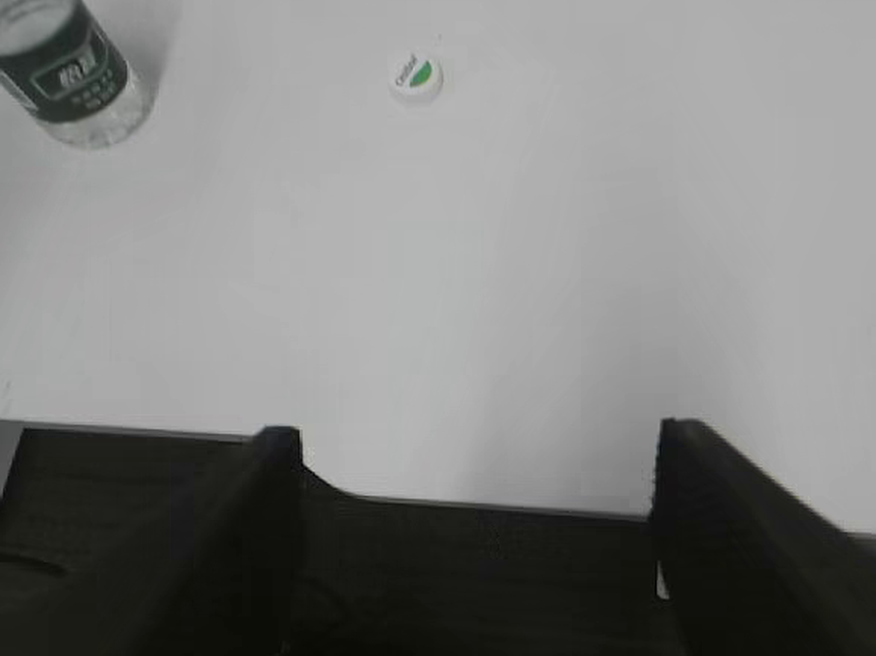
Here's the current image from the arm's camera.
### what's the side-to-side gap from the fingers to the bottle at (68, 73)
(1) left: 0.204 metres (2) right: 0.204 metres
1

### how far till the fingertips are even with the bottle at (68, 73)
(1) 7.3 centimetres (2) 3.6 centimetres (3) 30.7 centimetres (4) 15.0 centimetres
3

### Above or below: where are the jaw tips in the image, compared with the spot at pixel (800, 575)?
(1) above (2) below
1

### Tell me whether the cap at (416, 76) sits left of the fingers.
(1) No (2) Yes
2

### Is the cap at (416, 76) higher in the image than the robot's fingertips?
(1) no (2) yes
2

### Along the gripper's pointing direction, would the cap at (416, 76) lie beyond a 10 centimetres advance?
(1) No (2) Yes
2

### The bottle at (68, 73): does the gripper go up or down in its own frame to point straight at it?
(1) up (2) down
1

